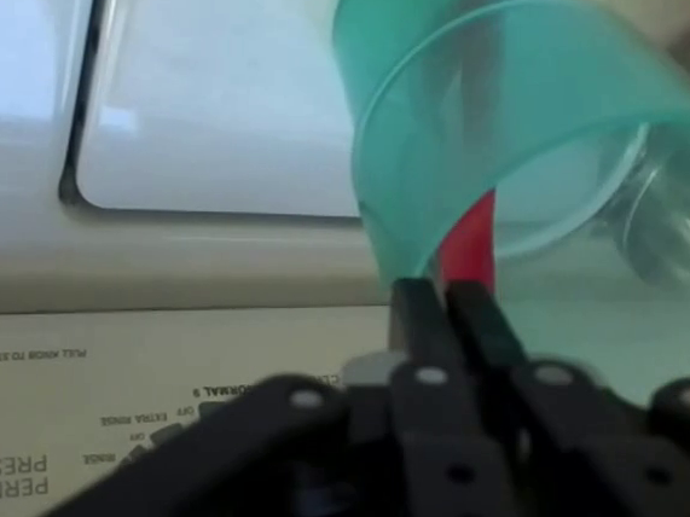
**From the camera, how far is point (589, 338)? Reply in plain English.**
From the viewpoint of this photo, point (589, 338) is 8.5 in away.

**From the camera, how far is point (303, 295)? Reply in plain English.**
From the viewpoint of this photo, point (303, 295) is 14.8 in away.

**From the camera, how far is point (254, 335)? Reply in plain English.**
From the viewpoint of this photo, point (254, 335) is 13.3 in away.

